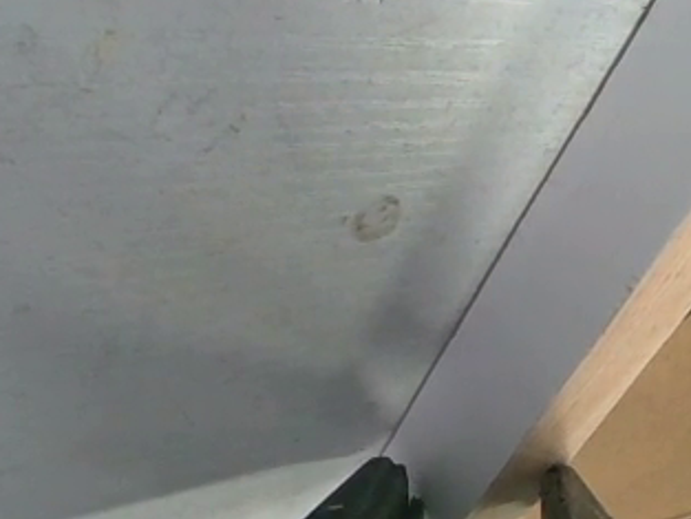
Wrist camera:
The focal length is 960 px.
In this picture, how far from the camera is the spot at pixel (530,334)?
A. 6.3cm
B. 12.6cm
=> B.
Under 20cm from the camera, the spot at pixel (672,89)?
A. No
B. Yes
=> B.
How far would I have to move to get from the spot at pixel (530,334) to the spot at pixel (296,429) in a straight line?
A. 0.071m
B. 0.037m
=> B.
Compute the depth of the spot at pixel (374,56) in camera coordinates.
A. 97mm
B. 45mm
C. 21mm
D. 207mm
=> A.
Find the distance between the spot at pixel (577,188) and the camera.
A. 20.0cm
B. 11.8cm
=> B.
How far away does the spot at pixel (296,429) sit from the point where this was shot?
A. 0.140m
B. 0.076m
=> A.
